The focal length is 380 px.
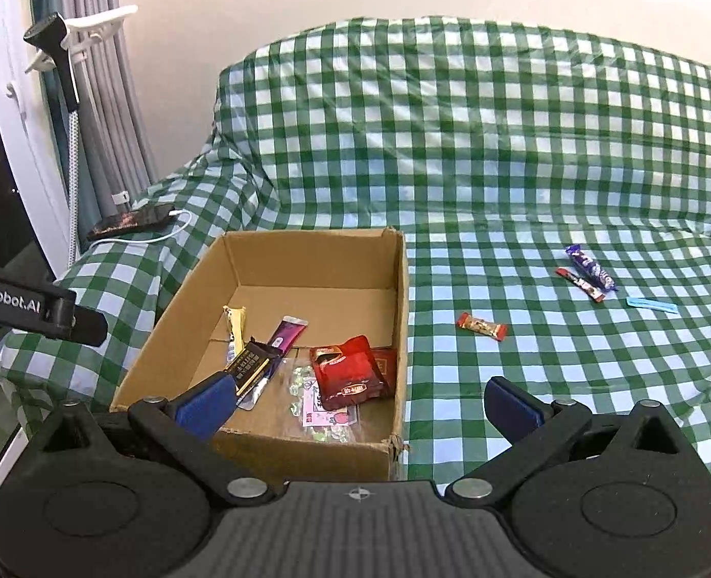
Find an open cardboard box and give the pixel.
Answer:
(400, 302)

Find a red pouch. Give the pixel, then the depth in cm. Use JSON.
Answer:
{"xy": [346, 371], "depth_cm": 43.8}

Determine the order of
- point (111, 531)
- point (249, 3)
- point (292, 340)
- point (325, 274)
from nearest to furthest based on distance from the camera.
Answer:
point (111, 531) < point (292, 340) < point (325, 274) < point (249, 3)

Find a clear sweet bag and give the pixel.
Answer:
(321, 399)

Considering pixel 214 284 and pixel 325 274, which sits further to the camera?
pixel 325 274

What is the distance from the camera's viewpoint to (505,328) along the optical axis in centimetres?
53.1

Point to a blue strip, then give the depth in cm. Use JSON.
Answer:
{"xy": [652, 304], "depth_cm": 51.8}

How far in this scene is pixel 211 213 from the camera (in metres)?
0.65

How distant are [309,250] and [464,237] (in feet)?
1.10

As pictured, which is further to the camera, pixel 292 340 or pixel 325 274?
pixel 325 274

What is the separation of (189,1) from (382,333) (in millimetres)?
1015

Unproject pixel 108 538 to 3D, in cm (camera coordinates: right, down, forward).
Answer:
(-3.6, 3.6, 3.8)

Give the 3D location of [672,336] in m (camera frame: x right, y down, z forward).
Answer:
(0.510, 0.078, 0.456)

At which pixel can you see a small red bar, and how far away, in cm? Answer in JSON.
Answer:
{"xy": [482, 327], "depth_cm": 53.2}

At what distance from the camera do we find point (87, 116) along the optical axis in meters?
0.69

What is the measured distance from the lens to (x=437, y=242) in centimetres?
73.4

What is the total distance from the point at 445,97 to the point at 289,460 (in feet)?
2.31

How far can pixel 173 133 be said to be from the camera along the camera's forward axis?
3.341 ft

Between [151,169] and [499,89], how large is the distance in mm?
1040

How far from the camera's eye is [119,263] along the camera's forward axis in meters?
0.48

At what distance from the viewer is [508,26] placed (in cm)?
61.4

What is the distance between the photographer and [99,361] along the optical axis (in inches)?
14.98

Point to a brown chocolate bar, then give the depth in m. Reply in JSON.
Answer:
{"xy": [252, 365], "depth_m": 0.444}
